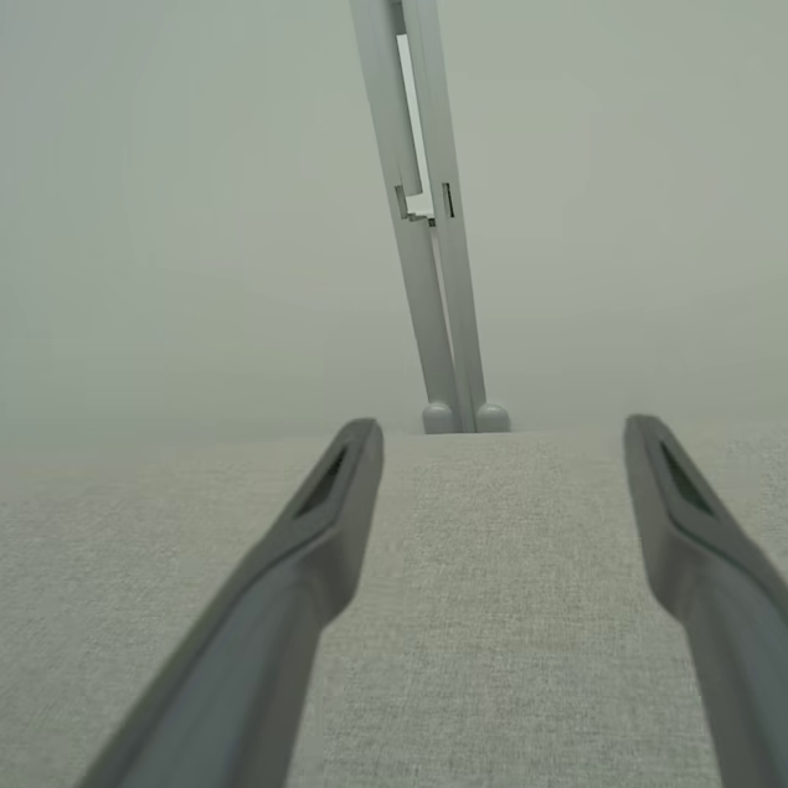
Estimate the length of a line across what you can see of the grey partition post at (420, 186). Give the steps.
Real size ~ 8.1 cm
Edges: (386, 193), (458, 180)
Size in the image = sqrt((458 - 386)**2 + (193 - 180)**2) = 73 px
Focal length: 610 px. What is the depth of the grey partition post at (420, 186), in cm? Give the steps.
Depth = focal length * real size / size in the image = 610 * 8.1 / 73 = 67.7 cm
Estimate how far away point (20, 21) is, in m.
0.63
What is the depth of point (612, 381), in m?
0.71
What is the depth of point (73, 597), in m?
0.32
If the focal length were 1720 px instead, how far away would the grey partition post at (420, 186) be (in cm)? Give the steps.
Depth = focal length * real size / size in the image = 1720 * 8.1 / 73 = 190.8 cm
